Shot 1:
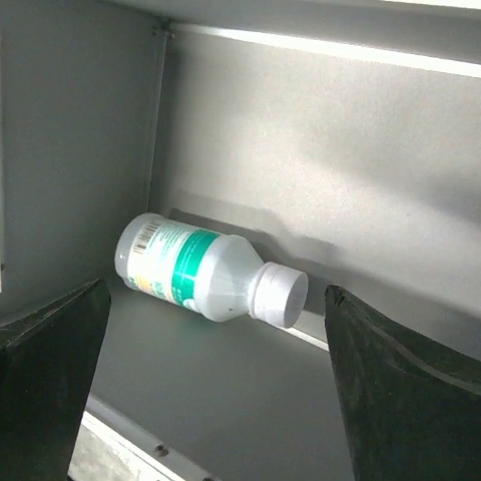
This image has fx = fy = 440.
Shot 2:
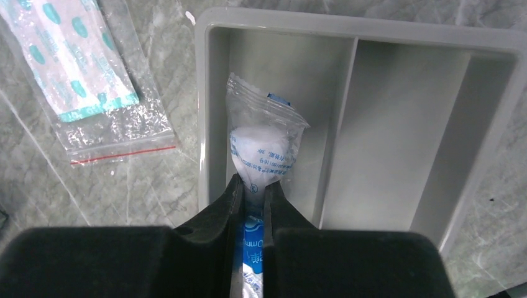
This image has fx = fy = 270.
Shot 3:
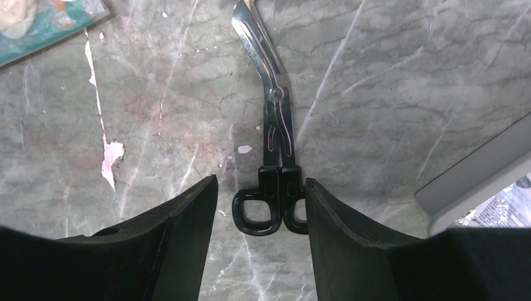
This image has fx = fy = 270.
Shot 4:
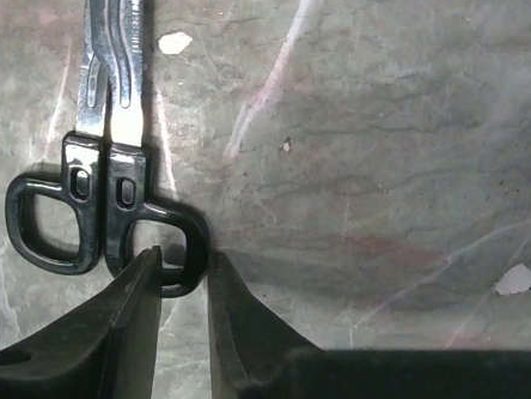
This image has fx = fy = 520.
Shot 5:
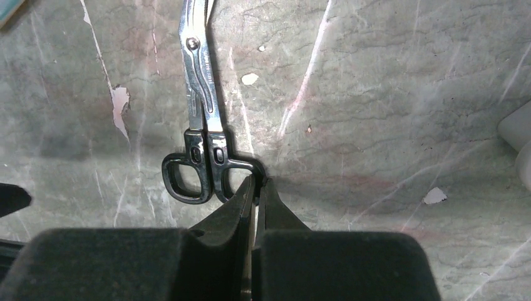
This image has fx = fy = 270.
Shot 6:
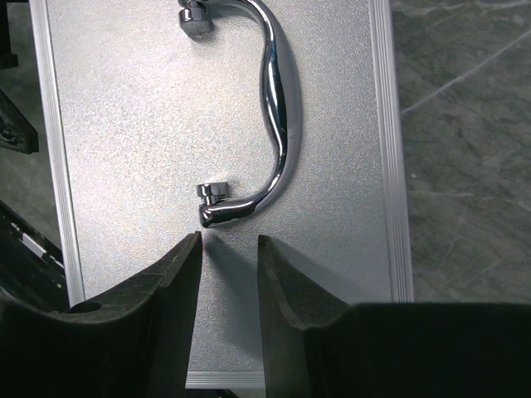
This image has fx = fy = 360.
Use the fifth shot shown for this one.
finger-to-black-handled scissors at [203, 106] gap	5.1 cm.
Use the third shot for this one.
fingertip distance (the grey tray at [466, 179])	11.1 cm.
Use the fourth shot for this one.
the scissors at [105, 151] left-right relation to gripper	Left.
